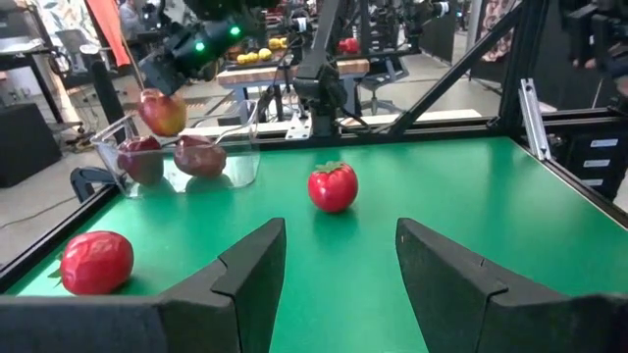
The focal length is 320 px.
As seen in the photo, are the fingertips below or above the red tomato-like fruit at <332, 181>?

Below.

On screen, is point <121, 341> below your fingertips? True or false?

True.

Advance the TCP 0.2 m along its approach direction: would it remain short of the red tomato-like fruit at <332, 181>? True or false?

True.

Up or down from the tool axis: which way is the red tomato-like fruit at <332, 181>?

Down.

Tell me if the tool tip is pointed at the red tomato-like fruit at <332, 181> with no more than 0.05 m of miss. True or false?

False.

